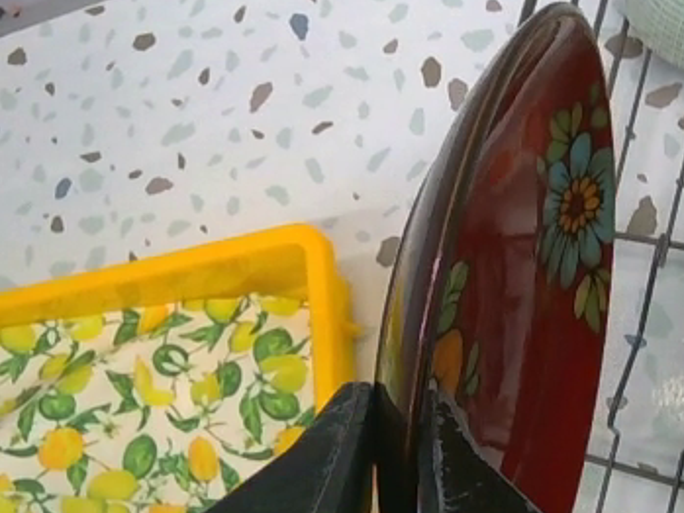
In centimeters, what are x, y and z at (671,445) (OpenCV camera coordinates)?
(15.7, 9.0, 34.6)

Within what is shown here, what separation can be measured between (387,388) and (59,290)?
36.6cm

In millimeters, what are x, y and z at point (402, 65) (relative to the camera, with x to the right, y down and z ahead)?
(38, -116, 468)

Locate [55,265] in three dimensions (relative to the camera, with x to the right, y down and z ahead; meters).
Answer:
(-0.190, 0.006, 0.540)

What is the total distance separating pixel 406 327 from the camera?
11.9 centimetres

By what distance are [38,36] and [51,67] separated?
0.035m

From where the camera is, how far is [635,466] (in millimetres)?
350

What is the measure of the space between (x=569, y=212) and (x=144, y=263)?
0.270 metres

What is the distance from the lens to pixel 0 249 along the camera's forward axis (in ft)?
1.855

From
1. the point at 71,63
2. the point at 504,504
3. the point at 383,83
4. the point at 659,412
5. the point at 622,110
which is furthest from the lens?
the point at 71,63

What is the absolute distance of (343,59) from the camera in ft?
1.596

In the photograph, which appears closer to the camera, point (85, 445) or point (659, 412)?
point (659, 412)

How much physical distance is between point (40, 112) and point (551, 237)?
18.52 inches

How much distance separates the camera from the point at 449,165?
0.399 ft

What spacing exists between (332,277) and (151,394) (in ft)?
0.446

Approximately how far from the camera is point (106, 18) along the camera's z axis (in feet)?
1.922

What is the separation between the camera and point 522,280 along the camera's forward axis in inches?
8.44

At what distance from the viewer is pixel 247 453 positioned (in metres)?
0.411

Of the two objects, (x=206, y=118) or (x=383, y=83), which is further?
(x=206, y=118)

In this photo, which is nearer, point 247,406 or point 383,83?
point 247,406

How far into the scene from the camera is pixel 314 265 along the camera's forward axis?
0.383m

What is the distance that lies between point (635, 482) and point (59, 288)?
327mm

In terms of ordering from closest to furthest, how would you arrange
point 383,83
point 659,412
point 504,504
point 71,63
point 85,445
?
1. point 504,504
2. point 659,412
3. point 85,445
4. point 383,83
5. point 71,63
